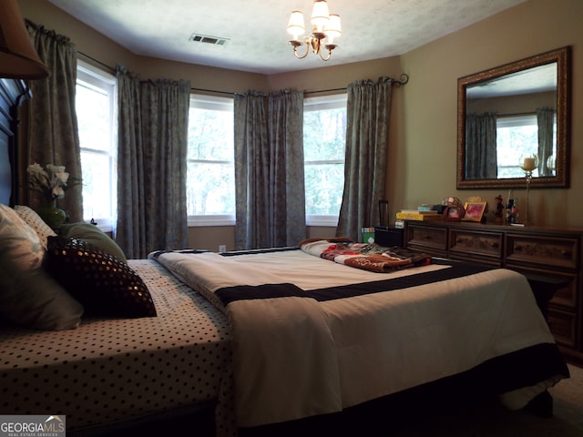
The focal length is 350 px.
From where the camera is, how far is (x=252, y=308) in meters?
1.16

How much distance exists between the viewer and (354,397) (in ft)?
4.03

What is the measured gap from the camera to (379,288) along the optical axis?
1.54m

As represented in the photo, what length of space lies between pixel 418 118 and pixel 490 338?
9.70 feet

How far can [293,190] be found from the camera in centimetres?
460

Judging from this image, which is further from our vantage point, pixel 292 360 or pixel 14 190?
pixel 14 190

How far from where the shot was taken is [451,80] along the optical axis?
3.61 metres

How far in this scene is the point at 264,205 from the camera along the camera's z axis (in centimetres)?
465

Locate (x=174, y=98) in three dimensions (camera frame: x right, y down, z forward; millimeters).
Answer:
(-1401, -1434, 4246)

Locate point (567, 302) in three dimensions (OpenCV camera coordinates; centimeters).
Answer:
(183, 56, 236)

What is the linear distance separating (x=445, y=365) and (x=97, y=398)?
4.14 ft

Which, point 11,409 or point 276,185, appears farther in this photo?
point 276,185

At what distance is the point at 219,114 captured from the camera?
15.4 feet

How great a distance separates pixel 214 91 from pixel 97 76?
1.36 meters

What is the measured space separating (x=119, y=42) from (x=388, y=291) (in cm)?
396

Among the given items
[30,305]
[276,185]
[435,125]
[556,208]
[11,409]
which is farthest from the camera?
[276,185]

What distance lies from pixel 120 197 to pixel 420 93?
3483 mm

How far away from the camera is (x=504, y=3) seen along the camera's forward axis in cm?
299

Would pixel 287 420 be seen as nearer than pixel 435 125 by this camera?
Yes

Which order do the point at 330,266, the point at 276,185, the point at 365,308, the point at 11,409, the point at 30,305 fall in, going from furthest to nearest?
1. the point at 276,185
2. the point at 330,266
3. the point at 365,308
4. the point at 30,305
5. the point at 11,409

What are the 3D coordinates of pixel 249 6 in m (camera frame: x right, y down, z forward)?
(-0.37, -1.85, 3.09)

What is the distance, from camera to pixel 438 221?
3.24 m

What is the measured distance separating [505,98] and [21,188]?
405cm
